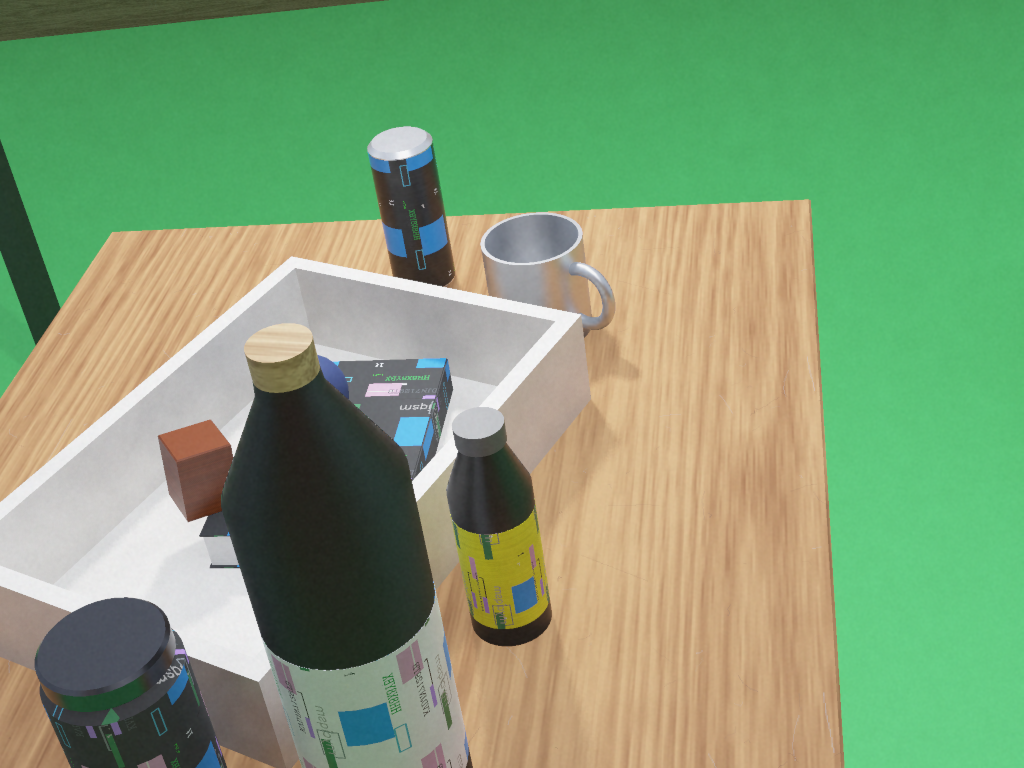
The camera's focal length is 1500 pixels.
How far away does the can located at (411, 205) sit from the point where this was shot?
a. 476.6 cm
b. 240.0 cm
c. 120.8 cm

c

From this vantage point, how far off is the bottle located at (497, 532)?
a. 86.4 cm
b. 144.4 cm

a

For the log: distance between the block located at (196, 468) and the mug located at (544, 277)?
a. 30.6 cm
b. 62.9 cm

a

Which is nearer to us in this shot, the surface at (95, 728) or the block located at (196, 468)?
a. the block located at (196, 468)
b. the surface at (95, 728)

b

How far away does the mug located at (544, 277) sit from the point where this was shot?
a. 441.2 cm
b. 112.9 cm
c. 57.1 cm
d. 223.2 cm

b

